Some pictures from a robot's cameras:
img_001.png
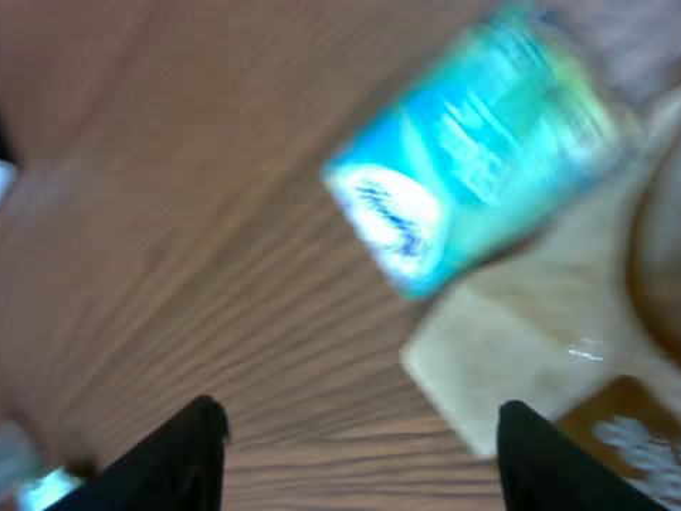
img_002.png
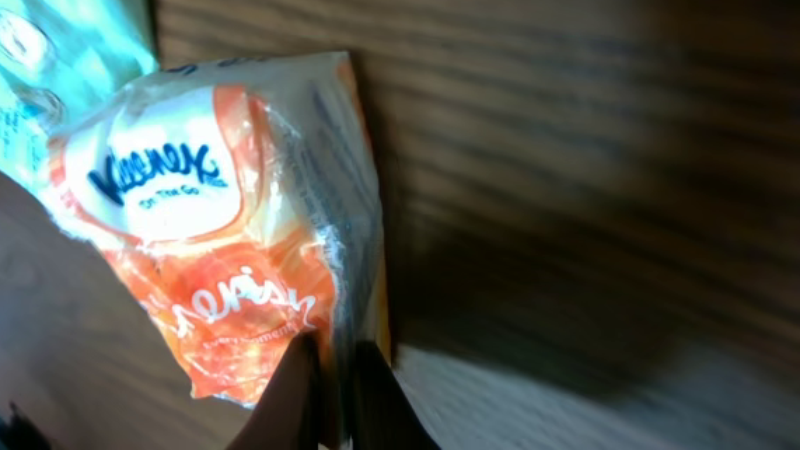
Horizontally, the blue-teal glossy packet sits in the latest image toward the left.
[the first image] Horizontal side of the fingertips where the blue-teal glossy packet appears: right
